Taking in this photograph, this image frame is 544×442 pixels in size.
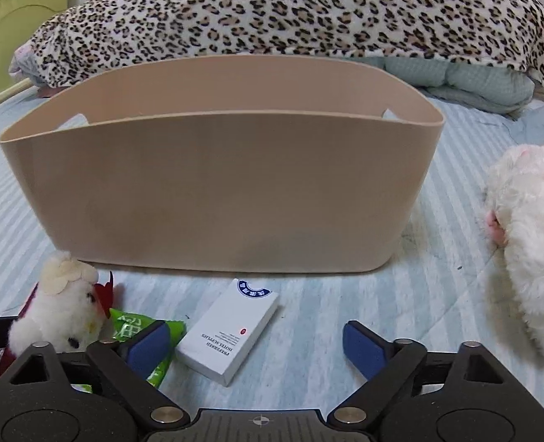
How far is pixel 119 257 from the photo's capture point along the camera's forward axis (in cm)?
19.9

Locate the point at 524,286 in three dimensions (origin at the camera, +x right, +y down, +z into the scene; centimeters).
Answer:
(13.7, 3.1, 12.3)

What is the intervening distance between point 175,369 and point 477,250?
0.245m

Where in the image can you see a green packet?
[142, 330]

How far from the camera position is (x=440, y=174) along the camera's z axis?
0.315m

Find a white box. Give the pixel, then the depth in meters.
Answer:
(232, 330), 0.154 meters

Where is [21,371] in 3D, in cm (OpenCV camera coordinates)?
(-7.1, 4.0, 5.8)

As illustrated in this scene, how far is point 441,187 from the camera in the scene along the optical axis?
0.962 ft

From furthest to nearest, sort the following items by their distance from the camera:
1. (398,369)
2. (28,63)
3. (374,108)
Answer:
(28,63), (374,108), (398,369)

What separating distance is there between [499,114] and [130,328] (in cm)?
81.4

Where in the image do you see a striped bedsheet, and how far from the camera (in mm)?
[345, 294], 191 mm

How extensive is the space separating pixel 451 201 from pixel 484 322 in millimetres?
142

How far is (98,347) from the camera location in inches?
3.07

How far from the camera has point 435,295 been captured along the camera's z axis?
18.8cm

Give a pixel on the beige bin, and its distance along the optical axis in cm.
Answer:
(220, 194), 15.7 cm

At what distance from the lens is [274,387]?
0.144 meters

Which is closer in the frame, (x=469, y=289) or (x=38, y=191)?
(x=38, y=191)

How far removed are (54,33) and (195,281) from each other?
0.894 m

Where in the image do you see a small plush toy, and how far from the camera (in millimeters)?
(63, 310), 130 millimeters

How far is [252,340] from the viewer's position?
0.157m

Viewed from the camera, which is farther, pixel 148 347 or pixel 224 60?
pixel 224 60

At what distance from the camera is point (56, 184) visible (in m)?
0.153
